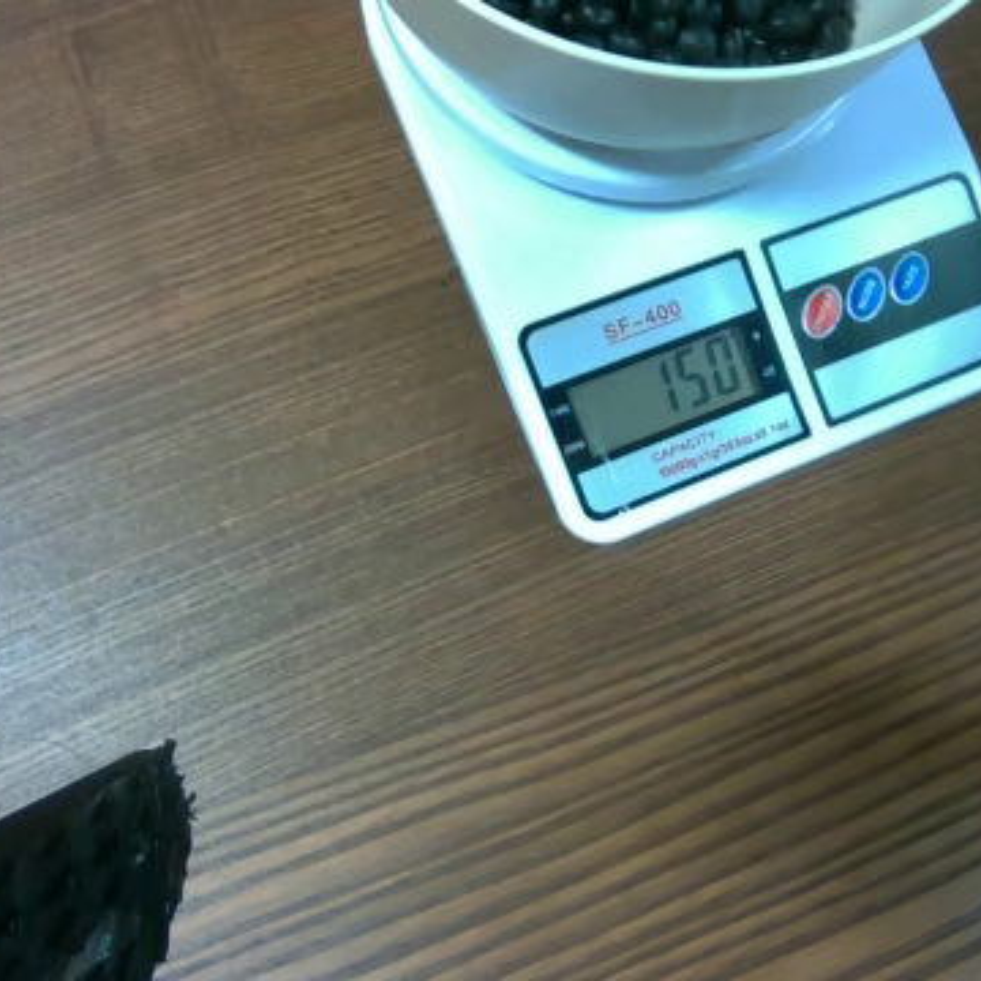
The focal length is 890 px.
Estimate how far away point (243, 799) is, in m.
0.232
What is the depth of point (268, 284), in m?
0.247
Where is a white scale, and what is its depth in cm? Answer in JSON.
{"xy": [728, 331], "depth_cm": 24.3}
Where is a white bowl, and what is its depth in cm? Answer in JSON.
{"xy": [611, 99], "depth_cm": 17.4}
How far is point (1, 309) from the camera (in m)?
0.237
